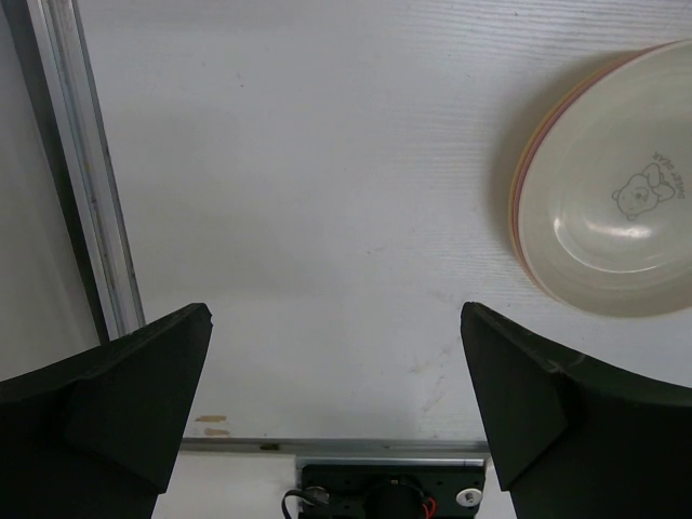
1. please estimate depth for the metal rail @ (80, 162)
A rough figure will do.
33 cm
2. please estimate depth for the spot at (96, 306)
A rough figure will do.
40 cm
3. please estimate depth for the spot at (45, 209)
A rough figure will do.
35 cm
4. please estimate depth for the spot at (264, 60)
A rough figure will do.
29 cm
5. please estimate depth for the spot at (257, 462)
A rough figure will do.
44 cm
6. please estimate depth for the spot at (360, 255)
A rough figure will do.
35 cm
